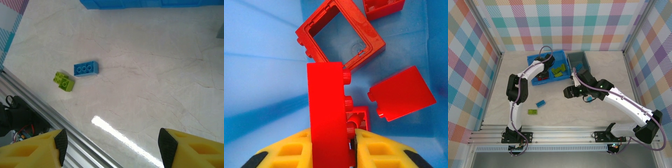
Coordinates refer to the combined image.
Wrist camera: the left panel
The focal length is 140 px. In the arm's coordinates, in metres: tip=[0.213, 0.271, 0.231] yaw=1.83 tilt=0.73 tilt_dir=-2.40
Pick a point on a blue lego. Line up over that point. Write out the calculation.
Blue lego: pixel (85, 68)
Spot straight below the gripper: (152, 116)
Offset right in the picture: about -0.153 m
Offset up in the picture: about 0.119 m
Picture right, in the arm's axes = (cos(yaw), sin(yaw)) = (cos(1.83), sin(1.83)) = (-0.256, 0.967)
Picture up, in the arm's axes = (-sin(yaw), cos(yaw)) = (-0.967, -0.256)
Move = offset right * picture right + offset up * picture up = -0.153 * (-0.256, 0.967) + 0.119 * (-0.967, -0.256) = (-0.076, -0.178) m
New position = tip + move = (0.213, 0.271) + (-0.076, -0.178) = (0.137, 0.093) m
Distance to move = sqrt((-0.076)^2 + (-0.178)^2) = 0.194 m
Already lined up (within 0.02 m)? 0.194 >= 0.02, so no
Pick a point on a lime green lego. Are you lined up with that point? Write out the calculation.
Lime green lego: pixel (64, 81)
Spot straight below the gripper: (152, 116)
Offset right in the picture: about -0.230 m
Offset up in the picture: about 0.095 m
Picture right, in the arm's axes = (cos(yaw), sin(yaw)) = (cos(1.83), sin(1.83)) = (-0.256, 0.967)
Picture up, in the arm's axes = (-sin(yaw), cos(yaw)) = (-0.967, -0.256)
Move = offset right * picture right + offset up * picture up = -0.230 * (-0.256, 0.967) + 0.095 * (-0.967, -0.256) = (-0.033, -0.247) m
New position = tip + move = (0.213, 0.271) + (-0.033, -0.247) = (0.180, 0.024) m
Distance to move = sqrt((-0.033)^2 + (-0.247)^2) = 0.249 m
Lined up (within 0.02 m)? 0.249 >= 0.02, so no
